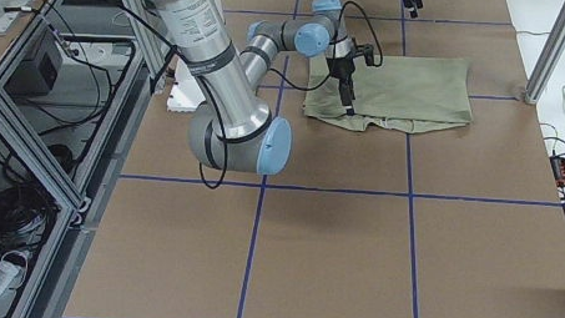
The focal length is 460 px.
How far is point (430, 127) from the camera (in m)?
1.378
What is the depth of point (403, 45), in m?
1.618
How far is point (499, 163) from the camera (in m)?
1.305
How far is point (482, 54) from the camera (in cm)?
158.5
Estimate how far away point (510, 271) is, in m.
1.112
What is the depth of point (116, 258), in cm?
112.3
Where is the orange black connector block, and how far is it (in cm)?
(563, 165), 136.5 cm
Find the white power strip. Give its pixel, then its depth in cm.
(6, 272), 184.3 cm
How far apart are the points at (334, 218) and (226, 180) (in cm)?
32.3
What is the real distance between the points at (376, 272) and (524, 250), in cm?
37.9
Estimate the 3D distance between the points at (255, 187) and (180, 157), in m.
0.244
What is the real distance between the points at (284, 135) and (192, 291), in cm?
44.1
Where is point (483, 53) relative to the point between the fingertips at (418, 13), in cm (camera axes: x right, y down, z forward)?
23.0, 12.4, 3.3
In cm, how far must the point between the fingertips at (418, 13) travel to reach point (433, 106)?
36.3
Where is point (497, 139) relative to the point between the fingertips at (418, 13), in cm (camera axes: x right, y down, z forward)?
19.2, 45.2, -19.5
